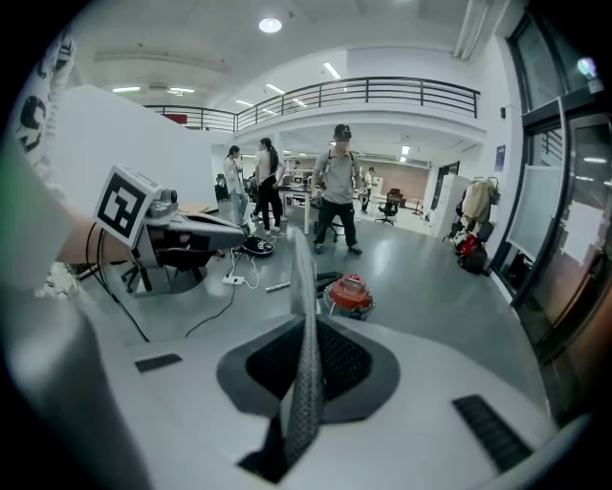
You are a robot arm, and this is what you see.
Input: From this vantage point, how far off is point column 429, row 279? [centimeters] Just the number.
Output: 149.6
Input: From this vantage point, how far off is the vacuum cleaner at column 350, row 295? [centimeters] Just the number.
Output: 75.0
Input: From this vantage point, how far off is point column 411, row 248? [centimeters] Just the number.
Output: 228.0
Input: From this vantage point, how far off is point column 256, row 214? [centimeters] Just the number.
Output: 331.3
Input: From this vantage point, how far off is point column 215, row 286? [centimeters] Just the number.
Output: 130.7
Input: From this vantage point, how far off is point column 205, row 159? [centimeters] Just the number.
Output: 320.6
